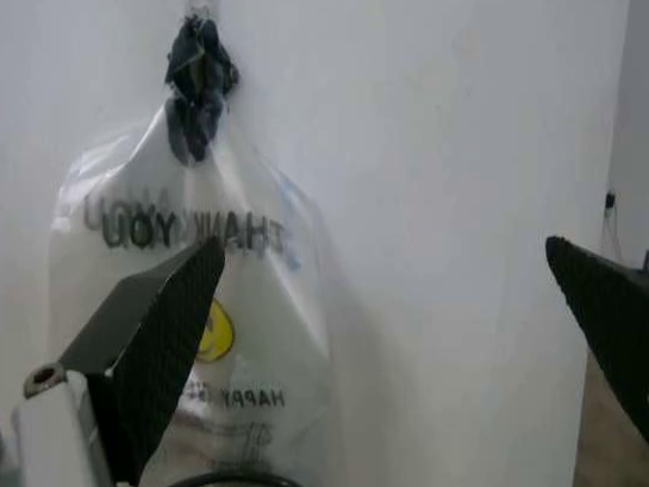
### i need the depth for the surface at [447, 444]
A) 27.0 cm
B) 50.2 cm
B

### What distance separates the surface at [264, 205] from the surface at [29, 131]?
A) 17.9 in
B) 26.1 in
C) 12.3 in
C

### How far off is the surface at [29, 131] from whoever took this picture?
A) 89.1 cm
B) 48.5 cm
B

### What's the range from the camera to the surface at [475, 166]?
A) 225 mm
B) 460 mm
B

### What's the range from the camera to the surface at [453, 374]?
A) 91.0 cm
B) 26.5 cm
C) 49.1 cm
C

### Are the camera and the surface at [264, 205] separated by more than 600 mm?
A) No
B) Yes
A

